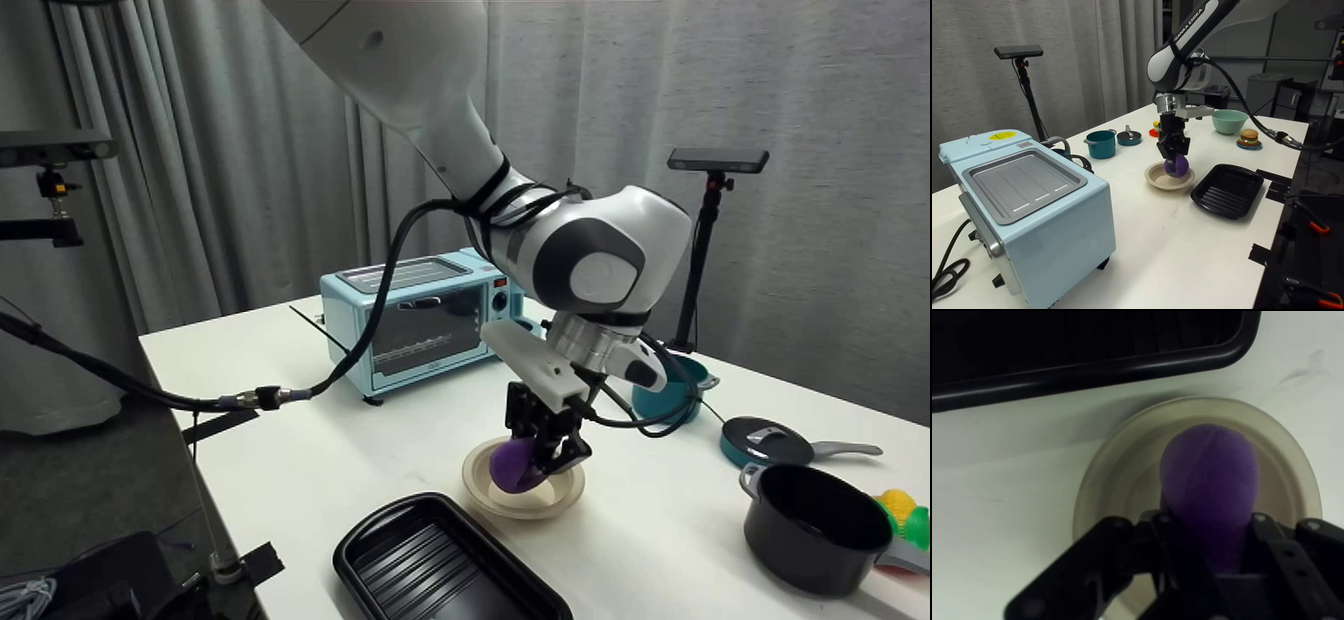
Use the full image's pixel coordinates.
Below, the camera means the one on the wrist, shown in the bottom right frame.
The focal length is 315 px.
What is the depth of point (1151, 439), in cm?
19.1
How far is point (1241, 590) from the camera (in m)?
0.09
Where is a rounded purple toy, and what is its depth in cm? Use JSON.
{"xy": [1209, 469], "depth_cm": 12.5}
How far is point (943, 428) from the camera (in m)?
0.20
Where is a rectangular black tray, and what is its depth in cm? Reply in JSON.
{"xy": [1075, 378], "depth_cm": 18.1}
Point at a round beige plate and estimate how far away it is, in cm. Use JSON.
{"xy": [1125, 482], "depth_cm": 20.0}
